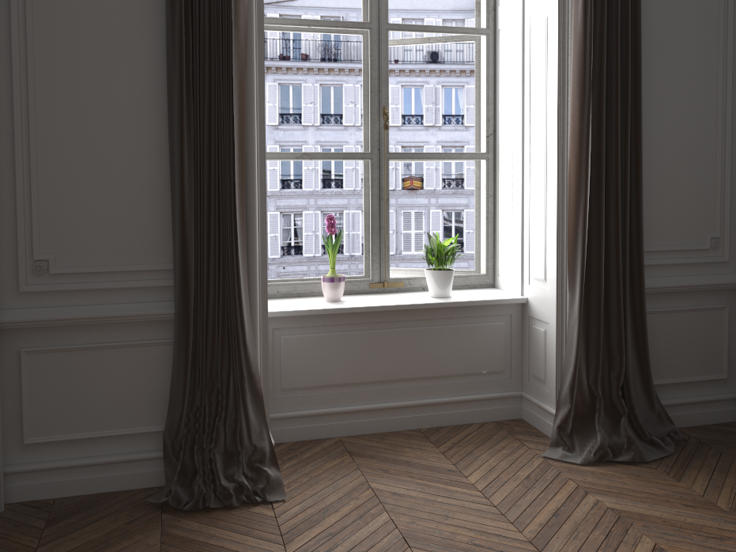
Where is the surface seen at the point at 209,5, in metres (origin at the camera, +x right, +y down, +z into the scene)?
(-0.68, -1.17, 2.92)

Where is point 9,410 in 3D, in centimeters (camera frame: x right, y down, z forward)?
(-152, 57, 299)

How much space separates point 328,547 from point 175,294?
120 centimetres

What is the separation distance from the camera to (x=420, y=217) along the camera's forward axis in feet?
23.0

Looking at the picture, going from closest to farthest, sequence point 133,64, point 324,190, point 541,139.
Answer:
point 133,64
point 541,139
point 324,190

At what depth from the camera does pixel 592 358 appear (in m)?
3.55

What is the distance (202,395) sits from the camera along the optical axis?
10.1 ft

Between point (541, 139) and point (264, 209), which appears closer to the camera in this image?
point (264, 209)

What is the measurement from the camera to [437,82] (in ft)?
22.5

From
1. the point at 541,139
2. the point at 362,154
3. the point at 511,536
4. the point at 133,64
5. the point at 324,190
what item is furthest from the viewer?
the point at 324,190

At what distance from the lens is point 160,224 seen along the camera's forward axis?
3.05 meters

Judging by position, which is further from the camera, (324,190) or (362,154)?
(324,190)

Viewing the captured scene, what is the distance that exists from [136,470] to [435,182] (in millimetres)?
4571

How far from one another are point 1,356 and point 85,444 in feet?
1.71

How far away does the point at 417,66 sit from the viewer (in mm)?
6812

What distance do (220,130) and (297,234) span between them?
12.7 feet

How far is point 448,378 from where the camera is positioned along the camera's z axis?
3.91 metres

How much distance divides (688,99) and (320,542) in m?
2.88

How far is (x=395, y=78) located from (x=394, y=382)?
3.91 metres

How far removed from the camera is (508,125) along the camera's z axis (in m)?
3.97

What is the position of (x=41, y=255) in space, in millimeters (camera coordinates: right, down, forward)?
(-1381, -89, 2932)

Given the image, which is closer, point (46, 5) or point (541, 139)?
point (46, 5)

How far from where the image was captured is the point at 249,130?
120 inches
